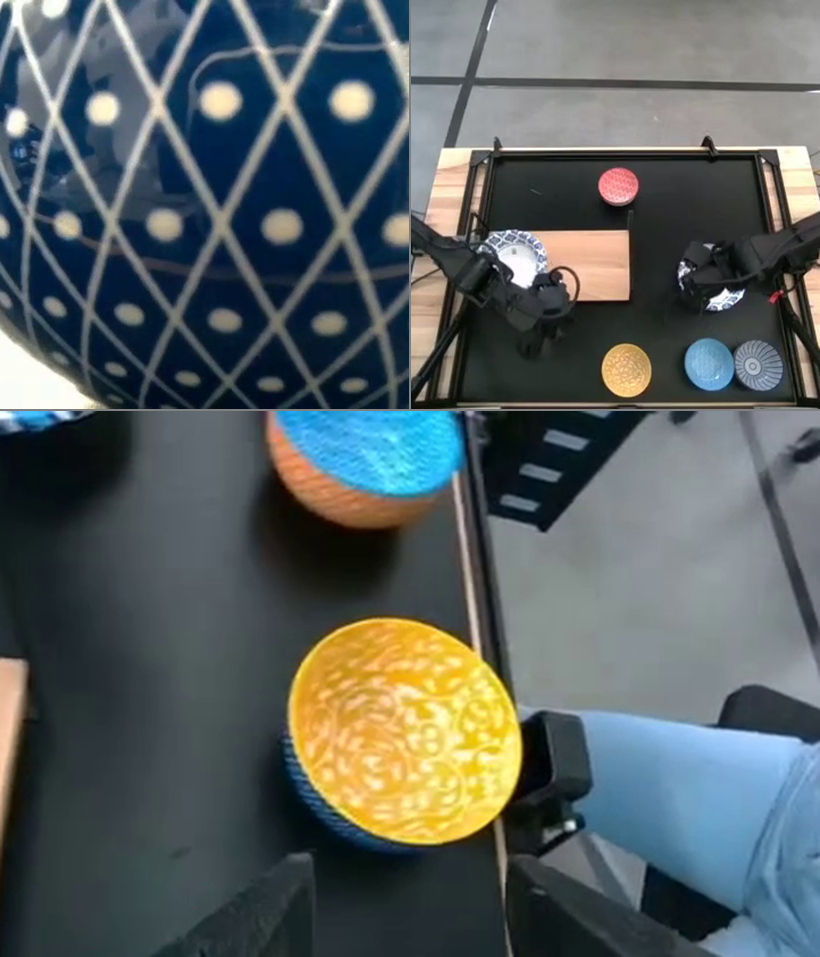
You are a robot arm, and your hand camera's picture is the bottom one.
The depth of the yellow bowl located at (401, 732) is 360 mm.
